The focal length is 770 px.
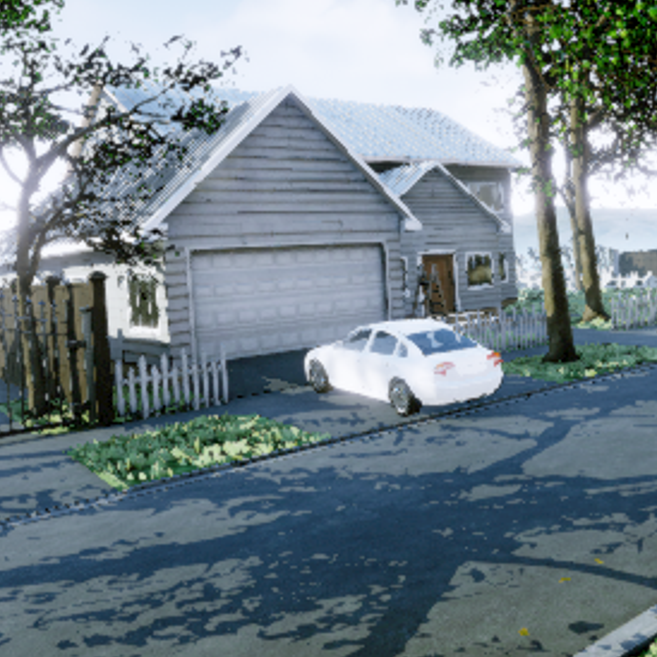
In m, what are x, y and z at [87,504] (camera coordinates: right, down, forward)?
(-2.75, 2.06, 10.26)

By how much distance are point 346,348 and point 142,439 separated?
13.5ft

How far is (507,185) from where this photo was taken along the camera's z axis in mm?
32502

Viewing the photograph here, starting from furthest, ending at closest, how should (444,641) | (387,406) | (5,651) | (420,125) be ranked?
(420,125), (387,406), (5,651), (444,641)

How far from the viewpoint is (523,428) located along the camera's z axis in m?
11.5

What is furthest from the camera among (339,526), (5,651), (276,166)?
(276,166)

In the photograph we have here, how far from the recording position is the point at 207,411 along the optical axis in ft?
49.5

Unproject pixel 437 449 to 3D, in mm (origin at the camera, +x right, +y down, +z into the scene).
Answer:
(1570, 1666, 10790)

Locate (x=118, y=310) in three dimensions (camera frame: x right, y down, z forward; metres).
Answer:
(-4.77, -0.52, 19.77)

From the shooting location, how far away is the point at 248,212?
17.8 metres

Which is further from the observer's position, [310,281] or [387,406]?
[310,281]

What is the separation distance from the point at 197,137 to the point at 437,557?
15.6 metres

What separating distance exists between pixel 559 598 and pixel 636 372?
10632 millimetres

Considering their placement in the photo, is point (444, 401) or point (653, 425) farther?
point (444, 401)

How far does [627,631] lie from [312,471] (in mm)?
5674

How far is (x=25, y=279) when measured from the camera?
1587 cm

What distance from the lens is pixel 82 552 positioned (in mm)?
8427

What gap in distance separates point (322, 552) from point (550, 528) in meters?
2.15

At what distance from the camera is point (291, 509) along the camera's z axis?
8.93 m

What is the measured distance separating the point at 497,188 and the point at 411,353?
21.2m

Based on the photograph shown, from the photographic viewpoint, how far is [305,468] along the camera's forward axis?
10.6 m

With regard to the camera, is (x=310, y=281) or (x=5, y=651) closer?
(x=5, y=651)

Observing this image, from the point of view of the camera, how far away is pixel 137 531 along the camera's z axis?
8887mm
